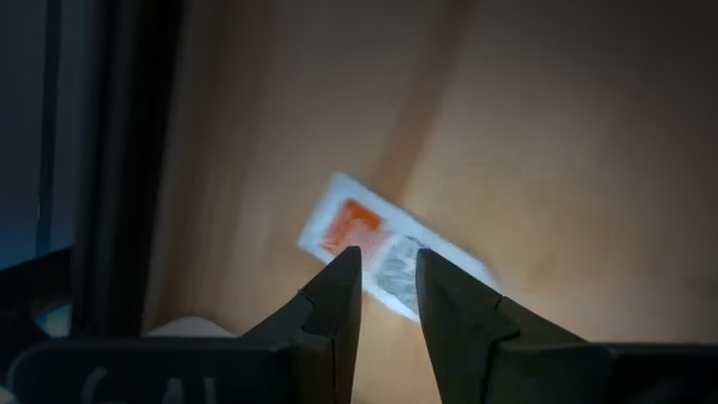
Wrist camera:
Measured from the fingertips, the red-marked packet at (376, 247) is 0.013 m away.
